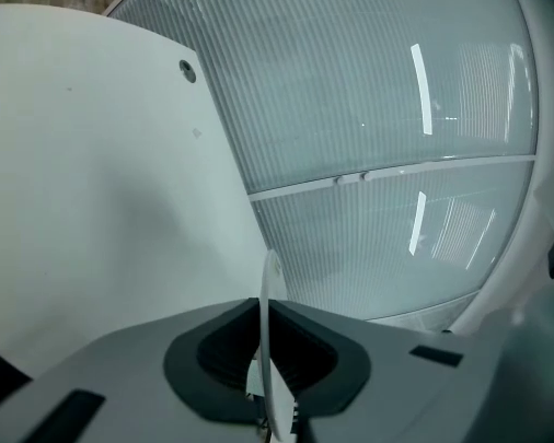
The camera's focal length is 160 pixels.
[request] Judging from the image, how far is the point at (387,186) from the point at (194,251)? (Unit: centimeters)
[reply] 68.3
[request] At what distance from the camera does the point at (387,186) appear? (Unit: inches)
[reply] 22.9
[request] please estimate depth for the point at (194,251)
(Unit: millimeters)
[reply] 283
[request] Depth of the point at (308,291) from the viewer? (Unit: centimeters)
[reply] 94.2
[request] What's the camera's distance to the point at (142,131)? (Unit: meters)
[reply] 0.191
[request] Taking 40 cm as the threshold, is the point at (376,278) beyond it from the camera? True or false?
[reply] true
